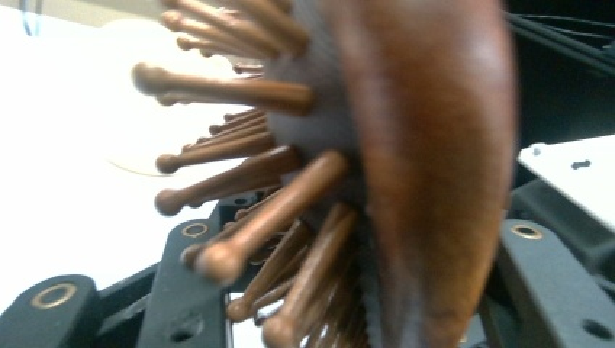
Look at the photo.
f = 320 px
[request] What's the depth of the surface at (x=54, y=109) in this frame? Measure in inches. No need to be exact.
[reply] Approx. 11 inches
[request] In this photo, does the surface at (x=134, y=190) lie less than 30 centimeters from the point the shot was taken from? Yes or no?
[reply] Yes
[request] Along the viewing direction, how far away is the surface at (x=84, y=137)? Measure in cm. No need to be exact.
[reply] Approx. 27 centimeters
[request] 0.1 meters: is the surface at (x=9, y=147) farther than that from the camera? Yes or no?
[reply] Yes
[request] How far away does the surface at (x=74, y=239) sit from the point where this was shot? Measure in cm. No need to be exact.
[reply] Approx. 19 centimeters
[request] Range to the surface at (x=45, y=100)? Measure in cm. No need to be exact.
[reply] Approx. 28 centimeters
